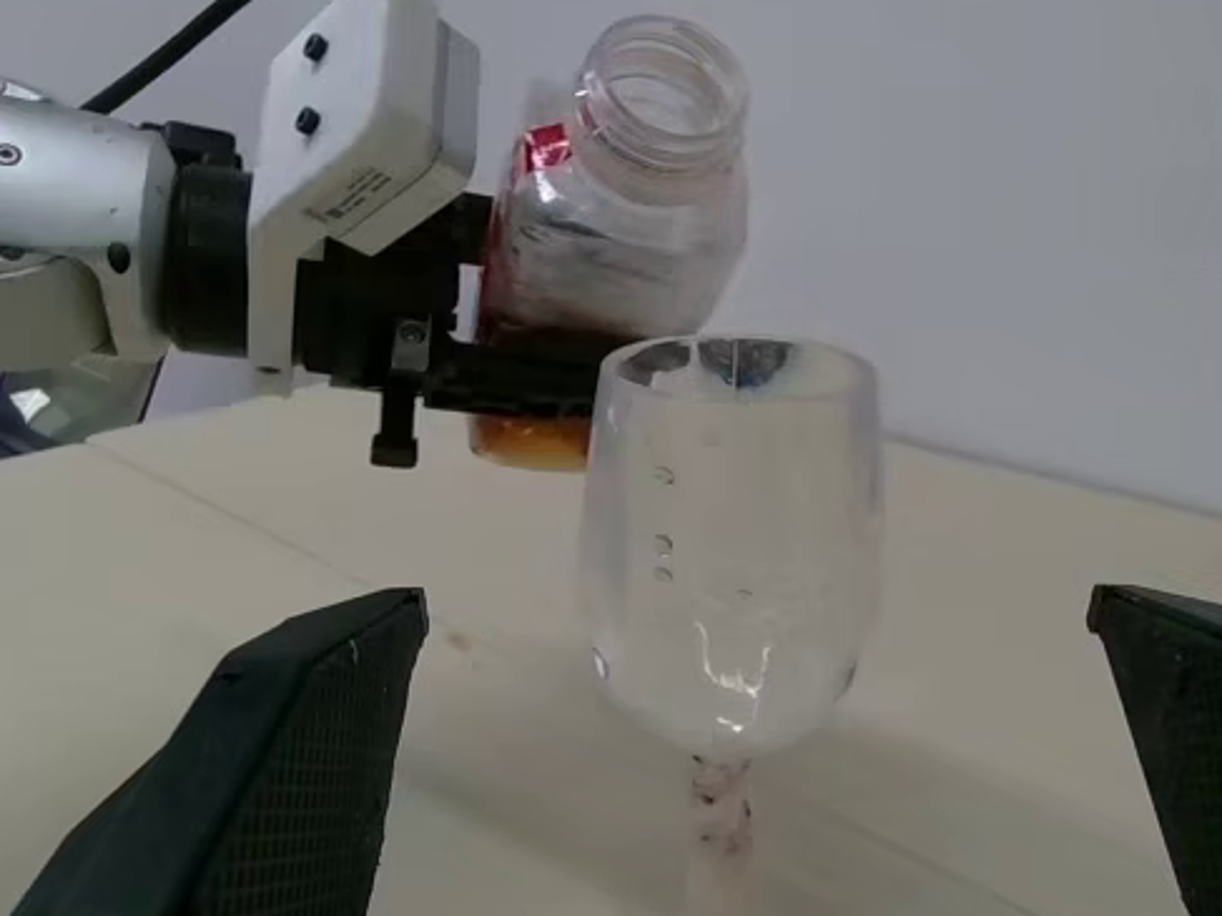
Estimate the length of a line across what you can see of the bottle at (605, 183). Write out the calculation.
Physical size: about 5.3 cm
Edge pixels: (511, 172), (745, 201)
Apparent size = sqrt((745 - 511)^2 + (201 - 172)^2) = 236 px
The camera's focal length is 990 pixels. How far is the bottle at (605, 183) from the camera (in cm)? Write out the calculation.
Depth = focal length * physical size / apparent size = 990 * 5.3 / 236 = 22.2 cm
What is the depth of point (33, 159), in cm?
21.7
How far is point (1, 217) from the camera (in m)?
0.215
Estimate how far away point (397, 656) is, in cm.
9.4
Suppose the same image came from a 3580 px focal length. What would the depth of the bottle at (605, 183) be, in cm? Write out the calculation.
Depth = focal length * physical size / apparent size = 3580 * 5.3 / 236 = 80.4 cm
